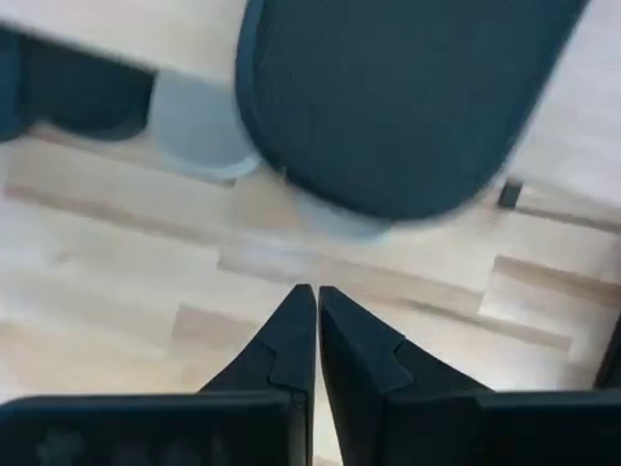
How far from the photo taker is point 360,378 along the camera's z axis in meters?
0.068

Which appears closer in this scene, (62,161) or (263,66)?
(263,66)

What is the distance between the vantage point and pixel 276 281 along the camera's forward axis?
0.292 meters

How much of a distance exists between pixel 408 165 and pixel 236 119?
0.160m

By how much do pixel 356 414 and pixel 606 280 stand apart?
0.296 metres

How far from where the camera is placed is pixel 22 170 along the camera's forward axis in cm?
27.5

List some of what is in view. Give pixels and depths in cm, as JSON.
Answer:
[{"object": "black slide", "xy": [405, 96], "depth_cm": 12.0}, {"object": "shelf", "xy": [598, 143], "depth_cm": 14.1}, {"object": "worktop", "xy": [69, 298], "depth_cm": 28.9}]

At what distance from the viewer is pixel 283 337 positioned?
7.6cm

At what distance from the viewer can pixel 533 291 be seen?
11.71 inches

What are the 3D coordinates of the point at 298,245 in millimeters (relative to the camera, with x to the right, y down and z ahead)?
(-9, 8, 288)

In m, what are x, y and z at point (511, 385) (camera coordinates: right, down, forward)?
(0.142, 0.107, 0.308)

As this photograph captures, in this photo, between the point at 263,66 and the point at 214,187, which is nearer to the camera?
the point at 263,66

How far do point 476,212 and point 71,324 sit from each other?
29.1cm

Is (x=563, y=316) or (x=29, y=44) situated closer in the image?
(x=29, y=44)

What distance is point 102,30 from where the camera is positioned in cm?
12.7

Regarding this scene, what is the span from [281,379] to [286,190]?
22.7cm

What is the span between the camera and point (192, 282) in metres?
0.290

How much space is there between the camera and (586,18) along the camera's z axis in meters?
0.135
